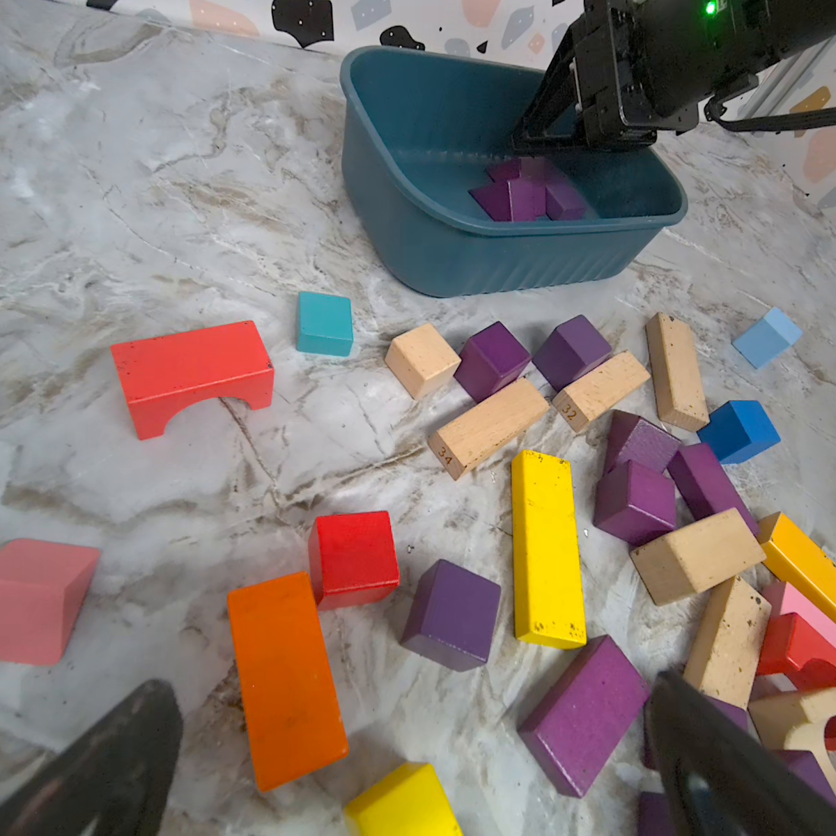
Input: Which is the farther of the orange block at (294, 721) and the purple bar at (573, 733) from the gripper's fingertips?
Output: The purple bar
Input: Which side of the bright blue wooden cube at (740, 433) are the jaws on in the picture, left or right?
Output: Left
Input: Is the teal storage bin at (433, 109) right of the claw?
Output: Yes
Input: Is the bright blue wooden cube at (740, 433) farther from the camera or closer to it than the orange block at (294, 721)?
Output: Farther
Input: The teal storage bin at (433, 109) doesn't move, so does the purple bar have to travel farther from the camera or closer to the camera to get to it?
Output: Farther
